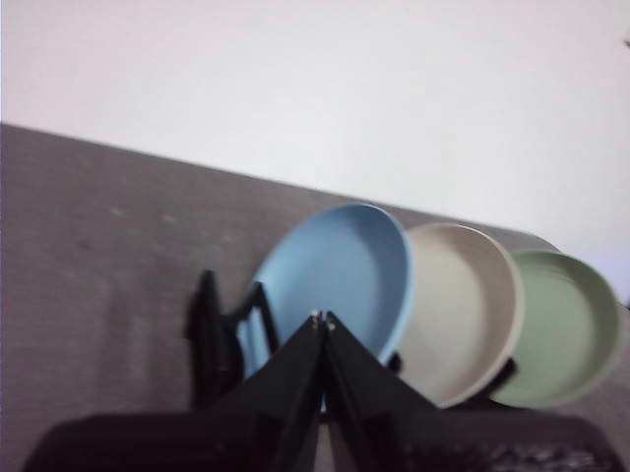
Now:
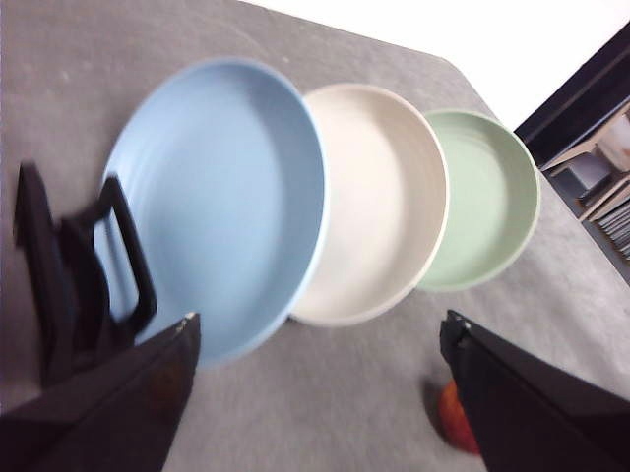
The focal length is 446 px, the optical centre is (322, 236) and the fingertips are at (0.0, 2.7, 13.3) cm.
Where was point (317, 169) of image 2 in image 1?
[403, 267]
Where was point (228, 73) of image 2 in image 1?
[344, 213]
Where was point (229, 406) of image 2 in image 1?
out of view
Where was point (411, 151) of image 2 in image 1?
[489, 271]
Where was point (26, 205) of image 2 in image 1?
[203, 295]
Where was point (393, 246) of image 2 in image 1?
[475, 352]
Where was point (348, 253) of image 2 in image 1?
[436, 356]
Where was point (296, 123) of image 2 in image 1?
[392, 241]
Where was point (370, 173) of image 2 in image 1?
[456, 291]
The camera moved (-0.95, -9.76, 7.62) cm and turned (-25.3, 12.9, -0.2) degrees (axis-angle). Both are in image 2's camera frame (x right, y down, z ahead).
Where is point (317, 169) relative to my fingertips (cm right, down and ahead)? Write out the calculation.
In image 1: (403, 267)
Lens distortion: small
With the camera's turn undone = (403, 267) rotated by (25.3, -12.9, 0.2) degrees = (302, 62)
Disparity in y = 62 - 169 = -107 px
Pixels from centre = 62 - 236 = -174 px
Depth = (focal length · move down - pixels from centre · move ahead) / disparity = (446 · (-9.76) - (-174) · 7.62) / (-107) = (-4352.96 - (-1325.88)) / (-107) = -3027.08 / (-107) = 28.3 cm
Right of the camera = (x - centre x) · depth / focal length = (317 - 322) · 28.3 / 446 = -0.3 cm
Down from the camera = (y - centre y) · depth / focal length = (169 - 236) · 28.3 / 446 = -4.3 cm
Offset = (right, down, depth) - fingertips = (-0.3, -4.3, 28.3) - (0.0, 2.7, 13.3) = (-0.3, -7.0, 15.0) cm
Between the fingers? no
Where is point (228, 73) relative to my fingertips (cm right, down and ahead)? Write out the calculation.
In image 1: (344, 213)
Lens distortion: small
With the camera's turn undone = (344, 213) rotated by (25.3, -12.9, 0.2) degrees = (238, -7)
Disparity in y = -7 - 73 = -80 px
Pixels from centre = -7 - 236 = -243 px
Depth = (focal length · move down - pixels from centre · move ahead) / disparity = (446 · (-9.76) - (-243) · 7.62) / (-80) = (-4352.96 - (-1851.66)) / (-80) = -2501.3 / (-80) = 31.3 cm
Right of the camera = (x - centre x) · depth / focal length = (228 - 322) · 31.3 / 446 = -6.6 cm
Down from the camera = (y - centre y) · depth / focal length = (73 - 236) · 31.3 / 446 = -11.4 cm
Offset = (right, down, depth) - fingertips = (-6.6, -11.4, 31.3) - (0.0, 2.7, 13.3) = (-6.6, -14.1, 18.0) cm
Between the fingers? no
